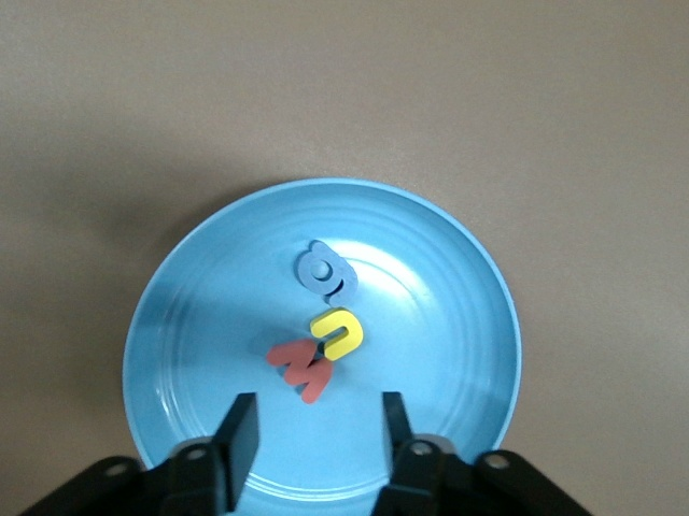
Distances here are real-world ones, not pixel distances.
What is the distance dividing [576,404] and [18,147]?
13.19 inches

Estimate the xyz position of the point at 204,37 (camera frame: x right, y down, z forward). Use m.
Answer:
(-0.069, -0.107, 0.199)

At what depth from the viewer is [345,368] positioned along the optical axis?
22.3 cm

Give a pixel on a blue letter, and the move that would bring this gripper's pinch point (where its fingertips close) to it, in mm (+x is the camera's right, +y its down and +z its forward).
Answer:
(326, 272), offset (0, -53, 52)

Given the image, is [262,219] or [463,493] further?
[262,219]

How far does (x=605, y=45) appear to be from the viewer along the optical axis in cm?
23.0

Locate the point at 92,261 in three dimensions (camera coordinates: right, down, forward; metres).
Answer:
(-0.126, 0.001, 0.204)

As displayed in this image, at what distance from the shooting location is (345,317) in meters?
0.213

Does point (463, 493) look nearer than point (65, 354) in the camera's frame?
Yes

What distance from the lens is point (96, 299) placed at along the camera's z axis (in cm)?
20.7

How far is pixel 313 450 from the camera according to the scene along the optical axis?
0.736 ft

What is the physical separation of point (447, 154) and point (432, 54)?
5.2cm

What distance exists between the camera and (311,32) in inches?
8.10

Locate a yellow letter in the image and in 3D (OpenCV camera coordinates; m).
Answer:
[353,333], at (0.004, 0.038, 0.215)

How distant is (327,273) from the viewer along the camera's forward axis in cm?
21.6

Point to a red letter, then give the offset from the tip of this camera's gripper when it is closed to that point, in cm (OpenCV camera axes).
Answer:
(300, 368), offset (-1.3, -0.4, 5.1)

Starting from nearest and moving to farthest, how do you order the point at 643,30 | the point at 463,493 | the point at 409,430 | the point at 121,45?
1. the point at 463,493
2. the point at 409,430
3. the point at 121,45
4. the point at 643,30

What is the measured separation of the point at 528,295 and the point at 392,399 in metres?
0.132

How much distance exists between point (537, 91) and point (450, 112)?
52mm

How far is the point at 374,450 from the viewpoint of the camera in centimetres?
22.9
